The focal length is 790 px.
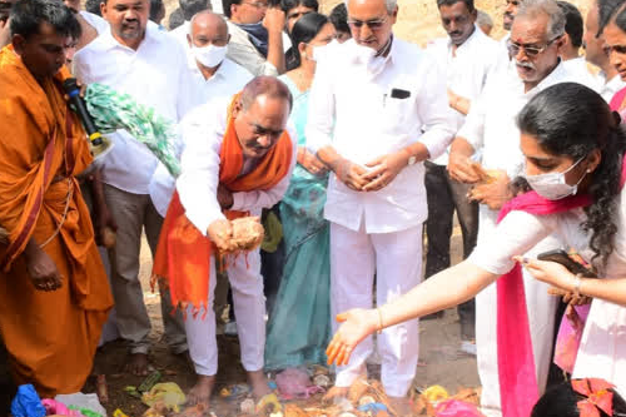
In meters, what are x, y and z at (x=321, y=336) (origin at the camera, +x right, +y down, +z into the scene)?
(0.05, 0.83, 5.16)

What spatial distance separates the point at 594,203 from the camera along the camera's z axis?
3074 millimetres

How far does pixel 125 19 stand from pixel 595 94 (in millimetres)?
2935

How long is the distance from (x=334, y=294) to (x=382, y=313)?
65.8 inches

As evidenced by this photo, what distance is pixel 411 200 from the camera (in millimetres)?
4578

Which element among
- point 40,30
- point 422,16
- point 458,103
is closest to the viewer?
point 40,30

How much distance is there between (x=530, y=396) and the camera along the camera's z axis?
3509 mm

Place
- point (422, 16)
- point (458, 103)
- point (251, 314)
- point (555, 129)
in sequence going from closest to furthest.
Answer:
point (555, 129) < point (251, 314) < point (458, 103) < point (422, 16)

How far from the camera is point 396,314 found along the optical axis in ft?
10.4

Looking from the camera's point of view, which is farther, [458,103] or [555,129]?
[458,103]

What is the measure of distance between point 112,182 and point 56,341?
1.08m

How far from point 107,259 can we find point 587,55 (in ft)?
11.3

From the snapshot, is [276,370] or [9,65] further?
[276,370]

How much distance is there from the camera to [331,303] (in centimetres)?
494

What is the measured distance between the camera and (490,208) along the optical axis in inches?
175

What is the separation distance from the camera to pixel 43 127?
3.91 meters

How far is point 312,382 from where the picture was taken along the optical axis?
196 inches

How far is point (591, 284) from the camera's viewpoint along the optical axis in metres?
3.08

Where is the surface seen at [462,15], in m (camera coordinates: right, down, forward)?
(1.15, -1.49, 6.24)

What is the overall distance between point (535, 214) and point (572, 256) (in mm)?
232

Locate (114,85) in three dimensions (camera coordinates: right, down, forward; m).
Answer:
(-1.22, -0.75, 4.82)

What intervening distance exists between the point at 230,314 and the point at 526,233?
9.51 ft
